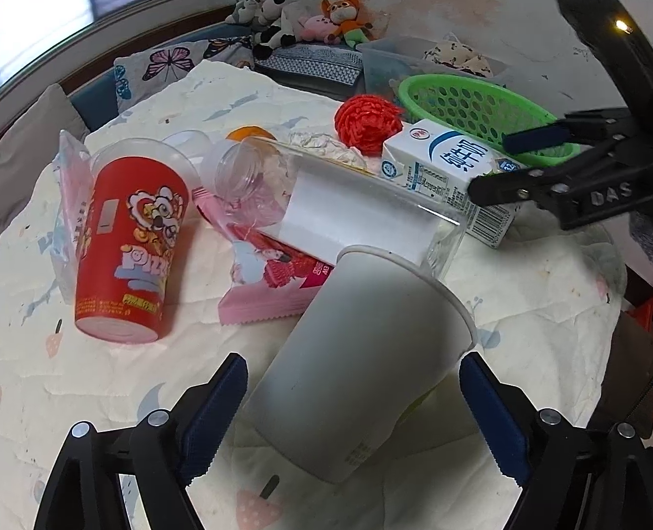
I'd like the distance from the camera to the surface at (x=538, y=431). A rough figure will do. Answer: 6 centimetres
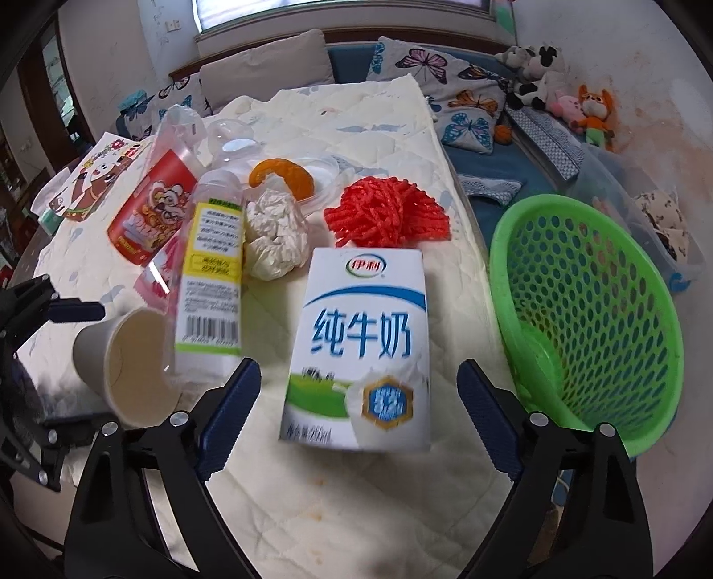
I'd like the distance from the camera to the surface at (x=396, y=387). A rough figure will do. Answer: 11 centimetres
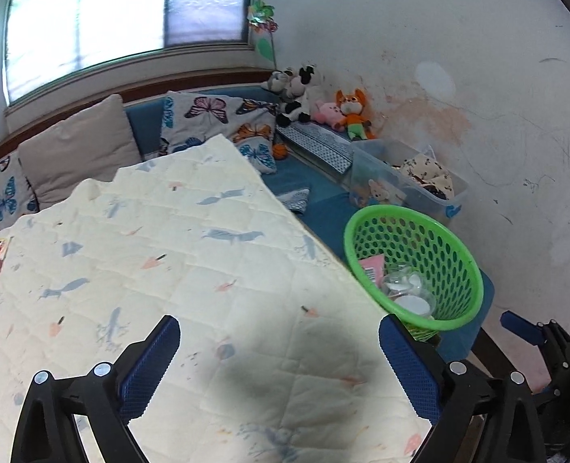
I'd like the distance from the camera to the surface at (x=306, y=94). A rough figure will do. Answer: 117 centimetres
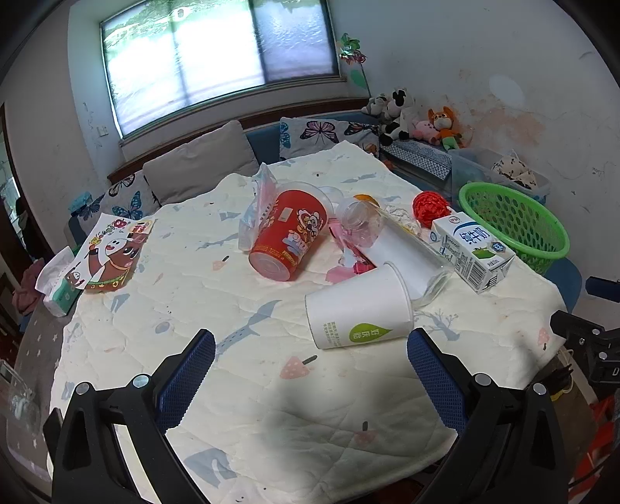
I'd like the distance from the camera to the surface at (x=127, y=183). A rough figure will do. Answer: 98 centimetres
